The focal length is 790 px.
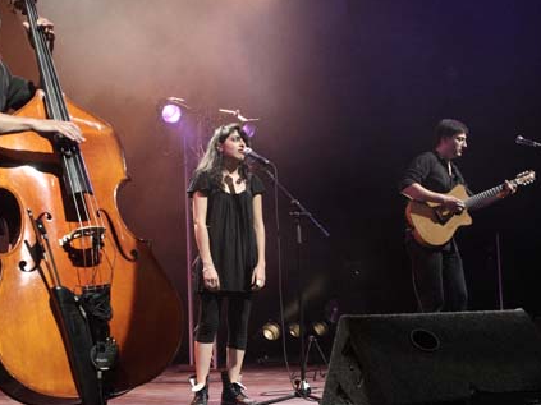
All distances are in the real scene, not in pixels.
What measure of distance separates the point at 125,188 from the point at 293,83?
190 cm

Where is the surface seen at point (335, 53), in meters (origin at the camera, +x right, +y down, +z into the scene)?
(0.62, -1.42, 7.57)

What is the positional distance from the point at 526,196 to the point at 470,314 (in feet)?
17.3

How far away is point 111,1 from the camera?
22.5 feet

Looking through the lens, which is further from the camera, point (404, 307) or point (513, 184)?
point (404, 307)

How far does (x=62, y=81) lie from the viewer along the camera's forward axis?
6.76 metres

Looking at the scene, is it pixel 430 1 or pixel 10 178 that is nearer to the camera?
pixel 10 178

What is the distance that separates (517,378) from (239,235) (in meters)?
2.24

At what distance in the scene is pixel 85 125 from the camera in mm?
2886

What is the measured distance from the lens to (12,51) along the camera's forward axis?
6.26m

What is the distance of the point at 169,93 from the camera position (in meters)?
7.10

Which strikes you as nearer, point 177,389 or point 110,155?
point 110,155

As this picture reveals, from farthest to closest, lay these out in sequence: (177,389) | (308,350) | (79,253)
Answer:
(308,350)
(177,389)
(79,253)

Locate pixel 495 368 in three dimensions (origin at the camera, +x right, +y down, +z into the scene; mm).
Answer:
(652, 482, 2317)

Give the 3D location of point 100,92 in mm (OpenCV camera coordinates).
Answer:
(-1476, -954, 6835)

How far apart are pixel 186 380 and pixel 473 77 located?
3.81 meters

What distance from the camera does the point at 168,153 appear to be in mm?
6992

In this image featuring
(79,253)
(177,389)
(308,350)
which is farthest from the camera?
(308,350)

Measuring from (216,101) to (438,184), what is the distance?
8.35ft

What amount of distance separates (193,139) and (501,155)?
2.85m

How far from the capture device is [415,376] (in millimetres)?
2239

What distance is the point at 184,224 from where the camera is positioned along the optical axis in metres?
7.32

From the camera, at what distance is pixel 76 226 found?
260 centimetres
